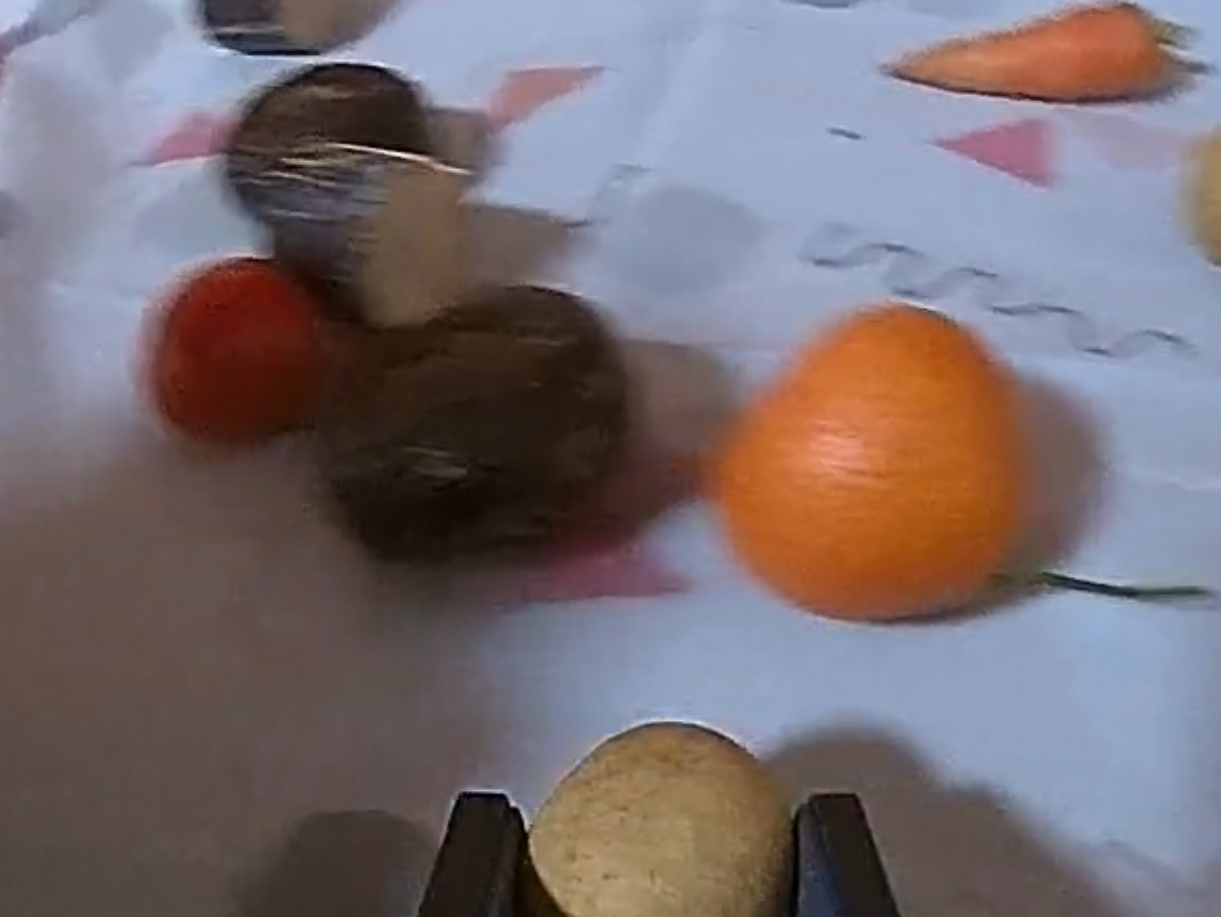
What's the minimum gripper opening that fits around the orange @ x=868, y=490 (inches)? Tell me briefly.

About 1.4 inches across.

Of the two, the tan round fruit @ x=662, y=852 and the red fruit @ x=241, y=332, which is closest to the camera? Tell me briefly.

It looks like the tan round fruit is nearer.

